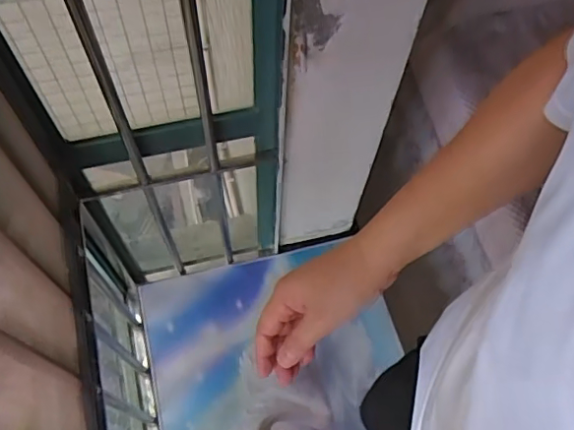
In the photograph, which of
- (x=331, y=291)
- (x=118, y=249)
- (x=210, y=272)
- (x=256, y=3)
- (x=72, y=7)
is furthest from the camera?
(x=210, y=272)

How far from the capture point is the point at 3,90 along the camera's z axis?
706 mm

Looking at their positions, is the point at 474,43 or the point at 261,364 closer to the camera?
the point at 261,364

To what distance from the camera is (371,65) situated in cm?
91.0

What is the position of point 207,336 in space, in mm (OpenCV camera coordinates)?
(-200, 304, 1388)

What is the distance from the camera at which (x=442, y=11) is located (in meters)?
1.496

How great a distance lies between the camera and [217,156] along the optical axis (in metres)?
1.004

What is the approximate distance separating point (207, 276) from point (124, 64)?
4.458ft

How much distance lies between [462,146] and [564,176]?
0.174 meters

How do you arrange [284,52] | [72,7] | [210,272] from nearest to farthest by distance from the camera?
[72,7] → [284,52] → [210,272]

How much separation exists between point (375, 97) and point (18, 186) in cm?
60.8

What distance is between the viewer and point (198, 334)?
1386 millimetres

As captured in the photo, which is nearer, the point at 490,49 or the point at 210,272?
the point at 210,272

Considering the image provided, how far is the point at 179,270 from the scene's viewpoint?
1431 millimetres

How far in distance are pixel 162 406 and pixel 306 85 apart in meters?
0.832

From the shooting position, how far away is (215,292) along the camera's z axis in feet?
4.653

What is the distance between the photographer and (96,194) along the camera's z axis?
1.038 meters

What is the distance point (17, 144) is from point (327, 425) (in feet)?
2.967

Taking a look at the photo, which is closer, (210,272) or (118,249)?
(118,249)

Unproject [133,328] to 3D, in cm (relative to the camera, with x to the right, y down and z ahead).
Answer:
(-37.0, 27.3, 133.5)

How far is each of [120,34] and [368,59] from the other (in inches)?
64.40

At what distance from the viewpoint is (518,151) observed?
401 millimetres

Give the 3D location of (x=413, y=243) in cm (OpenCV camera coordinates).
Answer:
(9.7, 2.2, 42.4)
